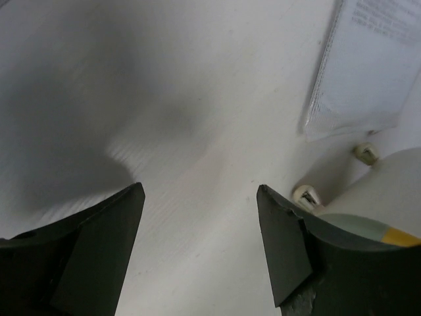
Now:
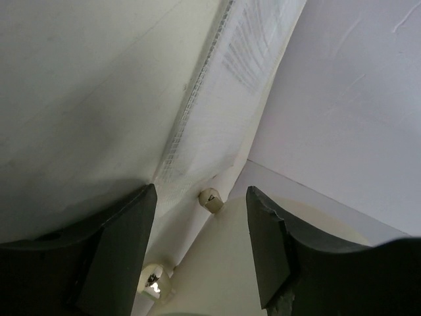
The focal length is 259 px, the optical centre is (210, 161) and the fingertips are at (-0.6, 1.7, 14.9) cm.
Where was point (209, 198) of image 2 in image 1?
[364, 151]
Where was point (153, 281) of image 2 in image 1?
[307, 196]
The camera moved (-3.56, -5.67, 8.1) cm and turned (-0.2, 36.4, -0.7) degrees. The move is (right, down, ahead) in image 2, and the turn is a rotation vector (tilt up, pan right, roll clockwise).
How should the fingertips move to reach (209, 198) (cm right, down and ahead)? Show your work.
Same point in image 1: (364, 151)
Lens distortion: small
With the camera's turn undone = (364, 151) rotated by (0.2, -36.4, 0.7) degrees = (184, 152)
Disparity in y = 152 - 198 = -46 px
Pixels from centre = 152 - 161 = -9 px
Depth = (focal length * move down - pixels from centre * move ahead) / disparity = (259 * (-5.67) - (-9) * 8.1) / (-46) = (-1468.53 - (-72.9)) / (-46) = -1395.63 / (-46) = 30.3 cm
Right of the camera = (x - centre x) * depth / focal length = (209 - 210) * 30.3 / 259 = -0.1 cm
Down from the camera = (y - centre y) * depth / focal length = (198 - 161) * 30.3 / 259 = 4.3 cm
From the fingertips = (right, down, depth) - fingertips = (-0.1, 4.3, 30.3) - (-0.6, 1.7, 14.9) = (0.5, 2.6, 15.4) cm
Is that point where the fingertips would close? no
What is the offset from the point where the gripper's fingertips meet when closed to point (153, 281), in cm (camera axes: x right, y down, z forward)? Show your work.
Same point in image 1: (307, 196)
Lens distortion: small
With the camera's turn undone = (307, 196) rotated by (0.2, -36.4, 0.7) degrees = (136, 194)
Disparity in y = 194 - 281 = -87 px
Pixels from centre = 194 - 161 = 33 px
Depth = (focal length * move down - pixels from centre * move ahead) / disparity = (259 * (-5.67) - 33 * 8.1) / (-87) = (-1468.53 - 267.3) / (-87) = -1735.83 / (-87) = 20.0 cm
Right of the camera = (x - centre x) * depth / focal length = (153 - 210) * 20.0 / 259 = -4.4 cm
Down from the camera = (y - centre y) * depth / focal length = (281 - 161) * 20.0 / 259 = 9.3 cm
From the fingertips = (right, down, depth) - fingertips = (-4.4, 9.3, 20.0) - (-0.6, 1.7, 14.9) = (-3.8, 7.6, 5.1) cm
Is that point where the fingertips would close? no
